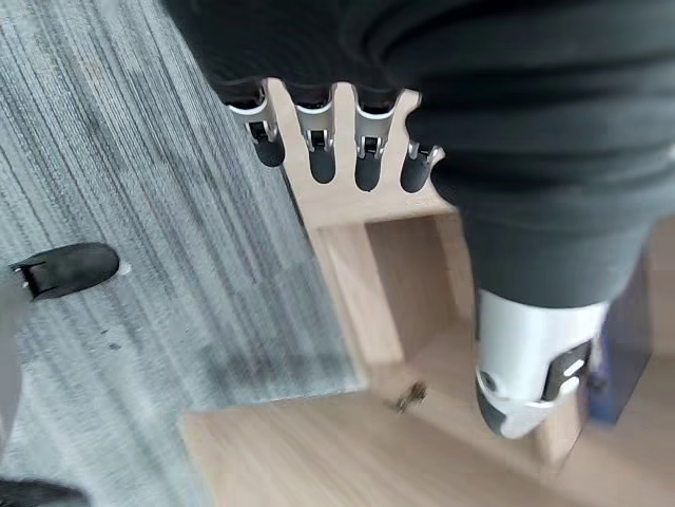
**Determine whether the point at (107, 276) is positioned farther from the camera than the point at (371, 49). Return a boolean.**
True

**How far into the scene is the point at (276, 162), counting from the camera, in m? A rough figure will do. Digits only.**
0.18

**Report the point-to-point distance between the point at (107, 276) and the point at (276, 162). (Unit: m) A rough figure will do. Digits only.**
0.46

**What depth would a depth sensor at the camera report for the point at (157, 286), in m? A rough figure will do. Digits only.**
0.54

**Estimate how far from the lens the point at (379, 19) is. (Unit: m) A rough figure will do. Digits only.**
0.05

